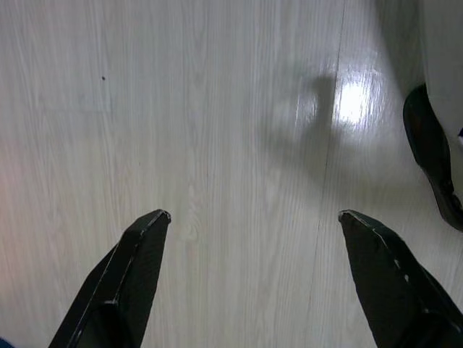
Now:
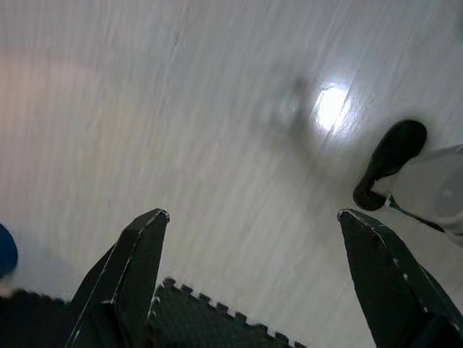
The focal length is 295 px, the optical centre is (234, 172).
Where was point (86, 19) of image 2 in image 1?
[16, 95]
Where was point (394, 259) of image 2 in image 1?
on the gripper
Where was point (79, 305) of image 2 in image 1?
on the gripper
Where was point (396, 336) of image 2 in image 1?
on the gripper
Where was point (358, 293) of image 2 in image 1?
on the gripper
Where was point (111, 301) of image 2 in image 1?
on the gripper
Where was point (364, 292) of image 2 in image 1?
on the gripper
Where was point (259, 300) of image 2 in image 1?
out of view
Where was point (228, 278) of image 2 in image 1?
out of view
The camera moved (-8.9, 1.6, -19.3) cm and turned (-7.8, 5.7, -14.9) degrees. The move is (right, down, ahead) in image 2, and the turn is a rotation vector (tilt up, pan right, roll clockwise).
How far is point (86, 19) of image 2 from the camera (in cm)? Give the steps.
Same point in image 1: (16, 95)
Lens distortion: small
Without the rotation = (16, 95) rotated by (7.8, -5.7, 14.9) degrees = (-11, -25)
Disparity in x = -11 - 86 = -97 px
Pixels from centre = -11 - 234 = -245 px
Depth = (focal length * move right - pixels from centre * move ahead) / disparity = (295 * (-8.9) - (-245) * (-19.3)) / (-97) = (-2625.5 - 4728.5) / (-97) = -7354 / (-97) = 75.8 cm
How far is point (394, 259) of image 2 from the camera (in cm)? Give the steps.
Same point in image 1: it moves with the camera, so can't triangulate
Depth by eye: about 7.8 cm
